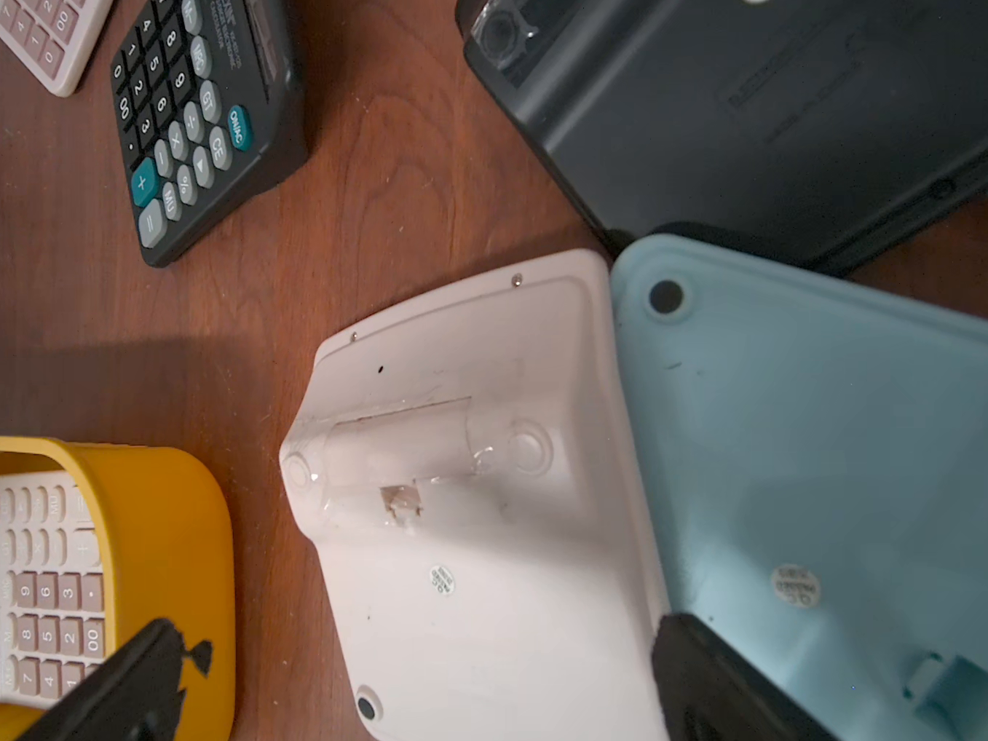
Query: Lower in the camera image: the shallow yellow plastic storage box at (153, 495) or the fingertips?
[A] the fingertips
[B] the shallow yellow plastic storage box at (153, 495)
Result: A
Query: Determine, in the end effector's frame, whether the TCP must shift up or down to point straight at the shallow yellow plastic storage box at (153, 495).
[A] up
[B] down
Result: B
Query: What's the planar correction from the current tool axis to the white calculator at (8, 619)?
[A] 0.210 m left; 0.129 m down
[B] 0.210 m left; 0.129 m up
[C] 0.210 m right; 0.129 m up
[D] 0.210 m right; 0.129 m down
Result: A
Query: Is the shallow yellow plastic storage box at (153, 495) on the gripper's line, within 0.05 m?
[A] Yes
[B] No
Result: B
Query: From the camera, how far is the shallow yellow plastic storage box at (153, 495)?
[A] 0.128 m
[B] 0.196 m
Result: B
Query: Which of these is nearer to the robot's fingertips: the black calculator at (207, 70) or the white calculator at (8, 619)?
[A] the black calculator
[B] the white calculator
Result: A
